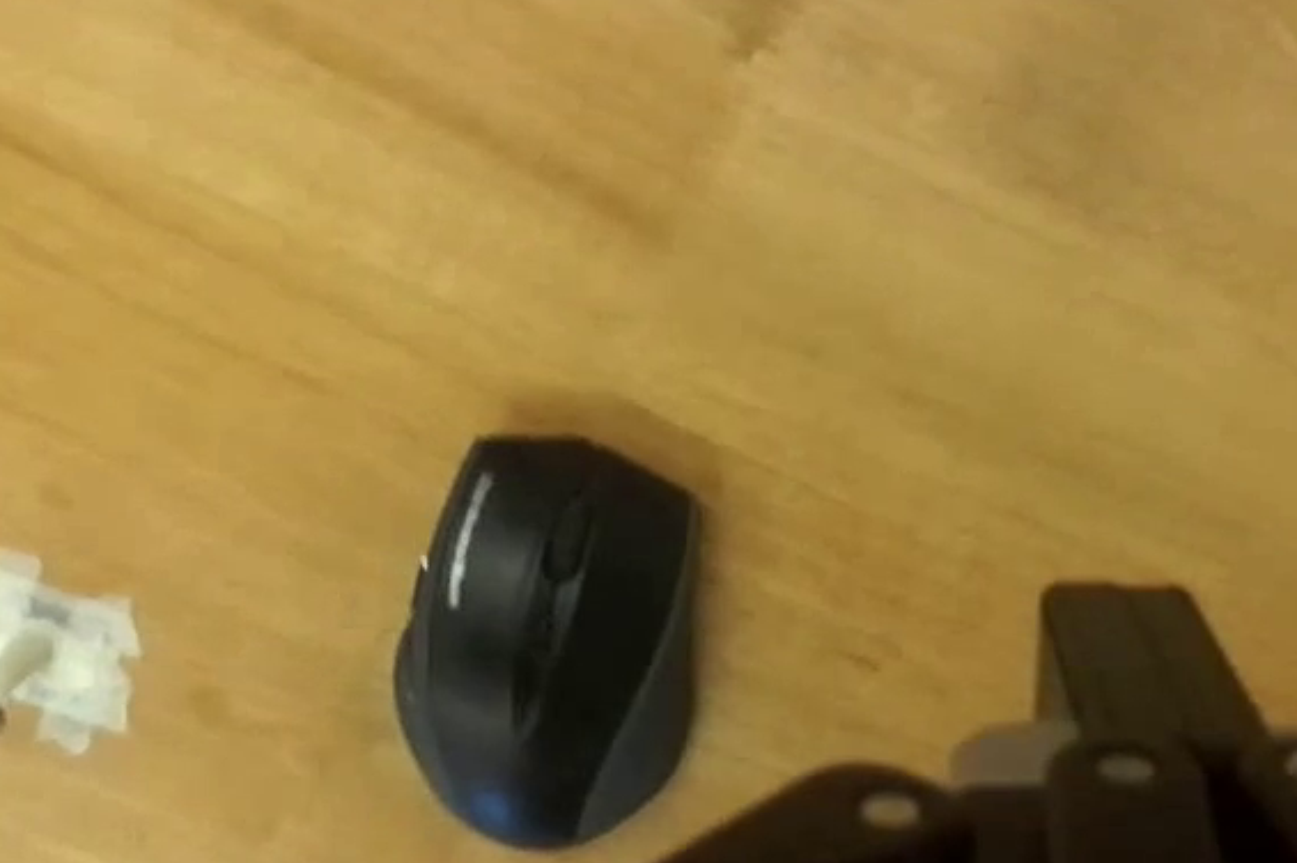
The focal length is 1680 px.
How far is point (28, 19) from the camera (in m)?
0.371
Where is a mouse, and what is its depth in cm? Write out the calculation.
Location: (547, 643)
Endpoints: (541, 850), (553, 437)
Size in the image = sqrt((553 - 541)**2 + (850 - 437)**2) = 413 px
True size ~ 10.1 cm
Distance = focal length * true size / size in the image = 1680 * 10.1 / 413 = 41.1 cm
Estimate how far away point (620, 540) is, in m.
0.378
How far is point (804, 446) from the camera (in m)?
0.398
